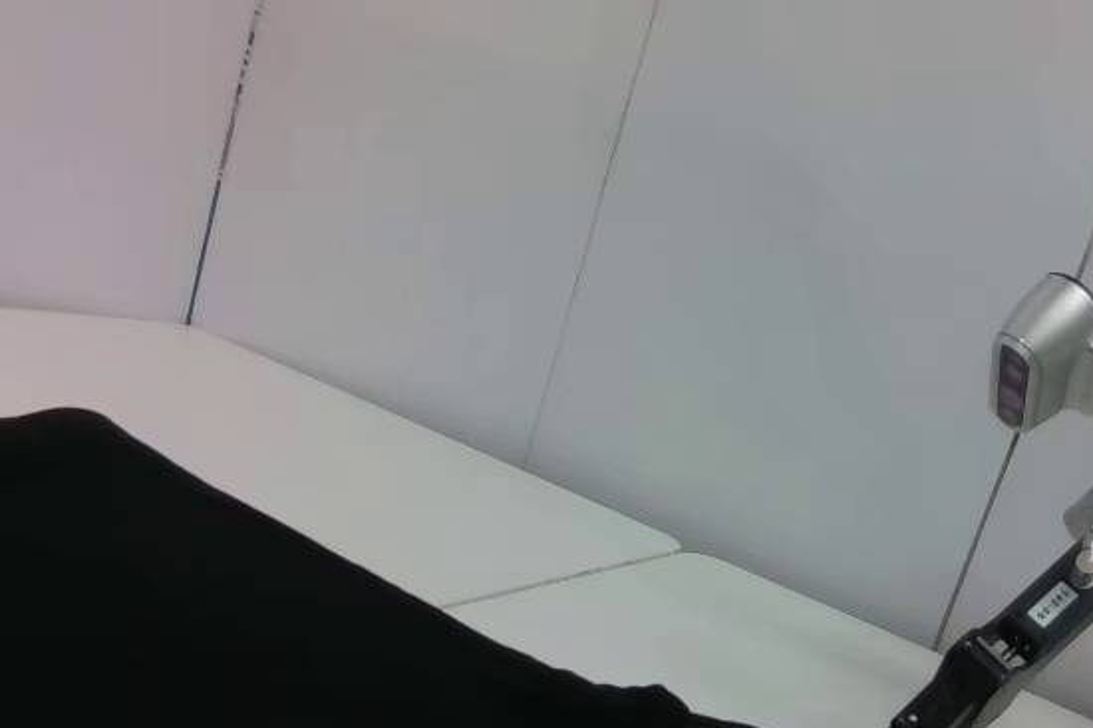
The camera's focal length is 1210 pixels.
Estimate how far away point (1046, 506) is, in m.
0.814
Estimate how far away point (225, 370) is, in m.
0.984
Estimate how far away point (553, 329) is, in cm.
96.2
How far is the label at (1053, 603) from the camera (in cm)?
53.2
